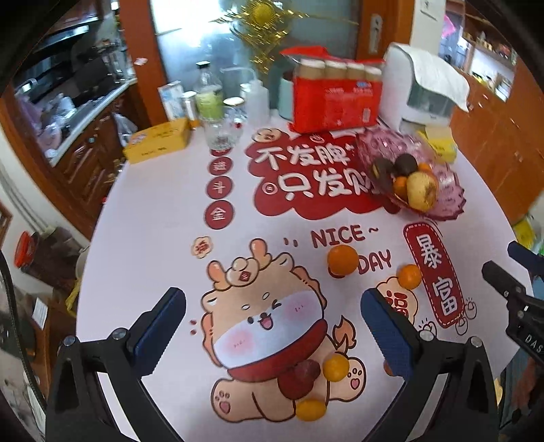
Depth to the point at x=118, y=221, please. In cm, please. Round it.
35 cm.
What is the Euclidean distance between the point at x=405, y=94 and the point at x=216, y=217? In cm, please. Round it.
56 cm.
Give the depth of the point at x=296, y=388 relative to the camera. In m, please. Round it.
0.20 m.
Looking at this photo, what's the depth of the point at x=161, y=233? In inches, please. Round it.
13 in.
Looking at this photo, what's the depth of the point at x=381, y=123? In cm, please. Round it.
53 cm.
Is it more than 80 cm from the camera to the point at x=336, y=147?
No.
